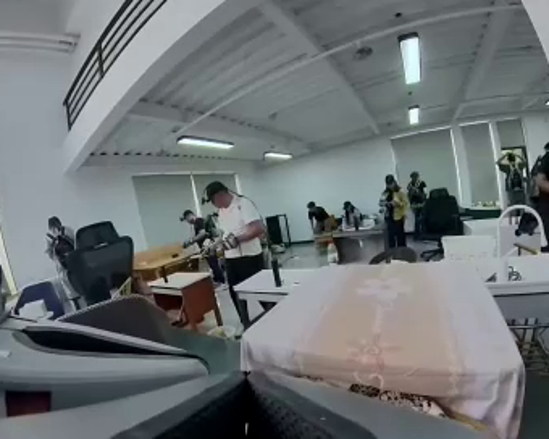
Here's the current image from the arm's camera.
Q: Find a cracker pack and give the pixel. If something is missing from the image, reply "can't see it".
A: can't see it
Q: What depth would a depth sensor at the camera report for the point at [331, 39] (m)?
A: approx. 2.27 m
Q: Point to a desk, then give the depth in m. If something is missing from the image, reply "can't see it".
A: [388, 321], 0.53 m
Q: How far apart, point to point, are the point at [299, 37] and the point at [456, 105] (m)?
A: approx. 4.02 m
